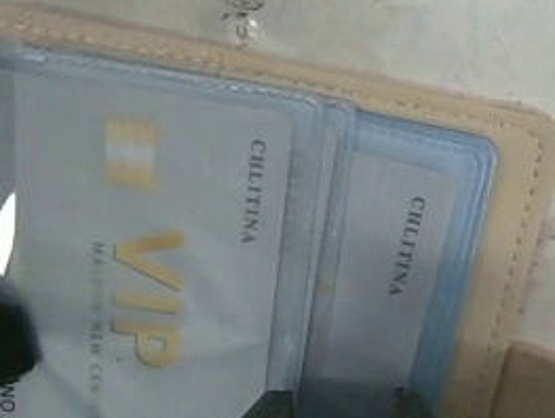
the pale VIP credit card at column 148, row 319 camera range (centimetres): 15.2
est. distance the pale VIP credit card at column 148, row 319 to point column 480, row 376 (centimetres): 6.2
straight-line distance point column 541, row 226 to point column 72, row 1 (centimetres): 8.8
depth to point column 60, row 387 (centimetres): 15.8
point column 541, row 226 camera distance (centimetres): 14.2
